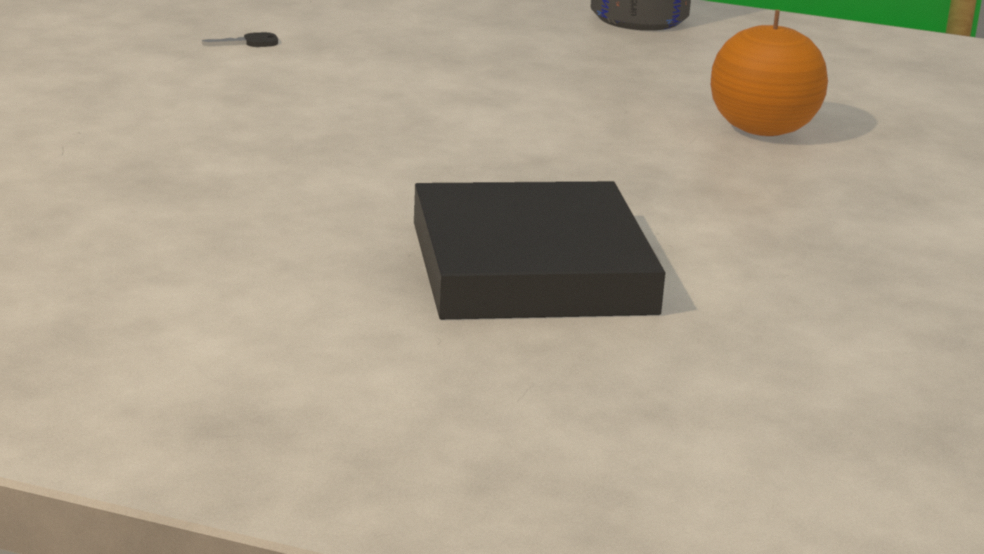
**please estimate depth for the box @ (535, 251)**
about 0.727 meters

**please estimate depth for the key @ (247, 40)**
about 1.032 meters

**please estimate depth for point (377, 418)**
about 0.634 meters

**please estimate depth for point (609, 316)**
about 0.721 meters

